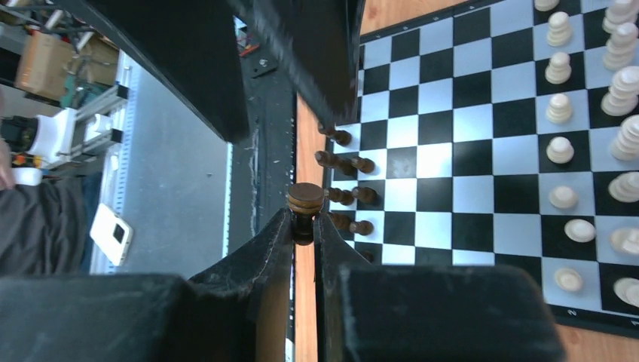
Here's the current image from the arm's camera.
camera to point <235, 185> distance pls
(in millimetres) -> It's roughly 477 millimetres from the lens.
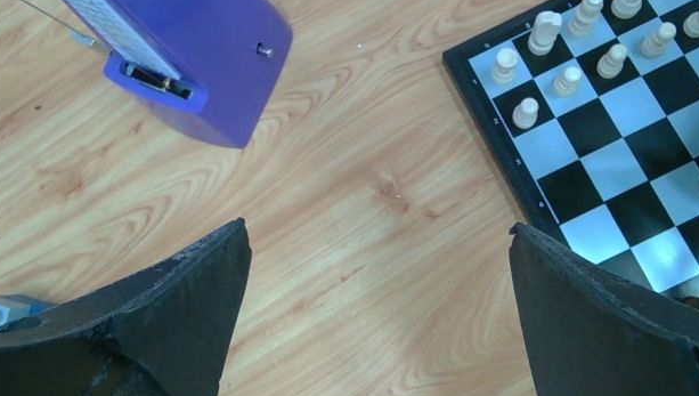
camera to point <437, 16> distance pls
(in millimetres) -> It's roughly 363 millimetres from the lens.
